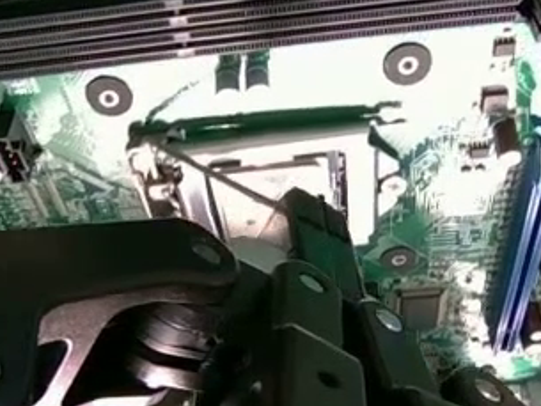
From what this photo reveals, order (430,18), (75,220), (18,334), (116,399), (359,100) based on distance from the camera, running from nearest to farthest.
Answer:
1. (18,334)
2. (116,399)
3. (430,18)
4. (359,100)
5. (75,220)

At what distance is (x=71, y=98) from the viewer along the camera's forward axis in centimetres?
18.4

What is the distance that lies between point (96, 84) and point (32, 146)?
0.029m

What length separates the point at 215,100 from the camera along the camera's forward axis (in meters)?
0.186

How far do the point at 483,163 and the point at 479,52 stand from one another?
38mm

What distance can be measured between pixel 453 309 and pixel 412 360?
0.144 m

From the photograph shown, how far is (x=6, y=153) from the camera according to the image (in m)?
0.184

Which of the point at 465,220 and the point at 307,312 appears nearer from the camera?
the point at 307,312

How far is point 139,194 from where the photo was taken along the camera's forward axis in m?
0.208

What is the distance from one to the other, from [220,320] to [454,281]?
14.7 centimetres

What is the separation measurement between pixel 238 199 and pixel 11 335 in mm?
127

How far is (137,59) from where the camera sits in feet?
0.554

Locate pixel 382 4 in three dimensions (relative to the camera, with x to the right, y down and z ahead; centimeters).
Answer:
(2.5, -4.4, 16.1)

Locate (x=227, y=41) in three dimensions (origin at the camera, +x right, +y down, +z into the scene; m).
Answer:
(-0.010, -0.037, 0.166)

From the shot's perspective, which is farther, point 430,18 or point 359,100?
point 359,100

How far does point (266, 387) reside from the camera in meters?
0.090

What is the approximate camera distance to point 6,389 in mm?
71

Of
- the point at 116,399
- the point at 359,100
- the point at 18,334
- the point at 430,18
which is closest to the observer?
the point at 18,334

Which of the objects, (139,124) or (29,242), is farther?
(139,124)

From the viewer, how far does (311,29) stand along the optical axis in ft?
0.542

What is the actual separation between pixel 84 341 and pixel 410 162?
0.419 feet

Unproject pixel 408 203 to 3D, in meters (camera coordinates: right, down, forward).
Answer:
(0.042, 0.000, 0.214)

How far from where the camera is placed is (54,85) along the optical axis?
18.2cm
